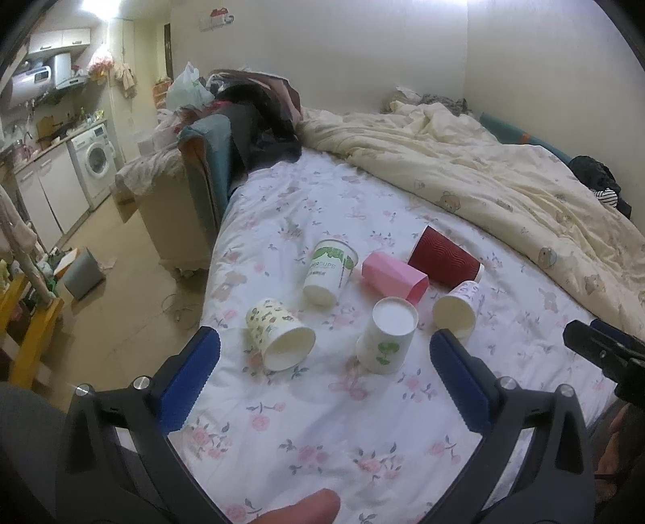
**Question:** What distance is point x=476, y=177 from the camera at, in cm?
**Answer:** 59.0 cm

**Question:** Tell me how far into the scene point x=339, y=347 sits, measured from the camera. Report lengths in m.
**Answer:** 0.306 m

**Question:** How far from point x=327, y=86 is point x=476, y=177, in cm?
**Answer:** 115.4 cm

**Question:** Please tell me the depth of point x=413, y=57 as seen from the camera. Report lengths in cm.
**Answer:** 115.4 cm

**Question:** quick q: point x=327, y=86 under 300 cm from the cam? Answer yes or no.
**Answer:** Yes

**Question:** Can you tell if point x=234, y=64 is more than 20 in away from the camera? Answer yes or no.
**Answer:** Yes

